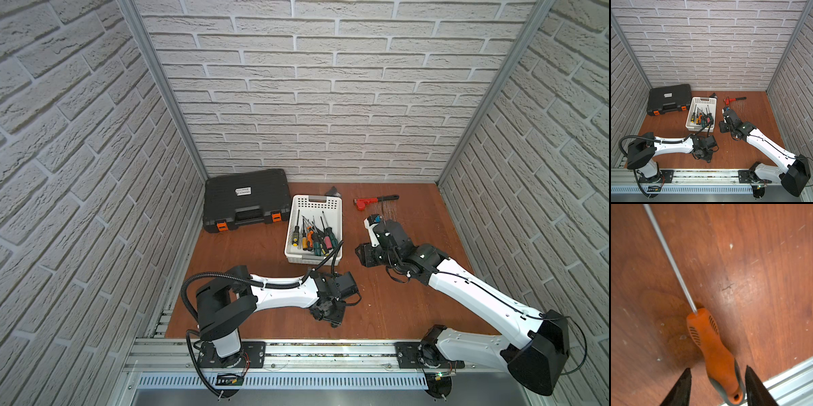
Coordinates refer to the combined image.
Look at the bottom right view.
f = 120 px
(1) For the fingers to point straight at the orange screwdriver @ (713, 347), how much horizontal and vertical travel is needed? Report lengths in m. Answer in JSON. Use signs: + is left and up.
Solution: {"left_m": 0.003, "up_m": 0.022}
